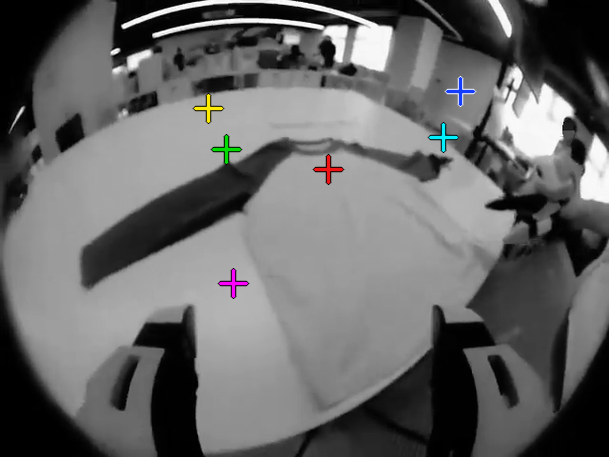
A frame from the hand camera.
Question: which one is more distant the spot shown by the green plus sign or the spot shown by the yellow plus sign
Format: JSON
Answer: {"answer": "spot shown by the yellow plus sign"}

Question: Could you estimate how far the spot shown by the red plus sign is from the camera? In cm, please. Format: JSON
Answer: {"answer_cm": 37.1}

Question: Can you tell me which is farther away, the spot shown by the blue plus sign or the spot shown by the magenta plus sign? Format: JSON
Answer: {"answer": "spot shown by the blue plus sign"}

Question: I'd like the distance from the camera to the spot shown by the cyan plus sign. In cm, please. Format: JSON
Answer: {"answer_cm": 380.3}

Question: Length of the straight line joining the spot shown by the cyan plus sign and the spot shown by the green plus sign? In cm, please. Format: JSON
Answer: {"answer_cm": 513.1}

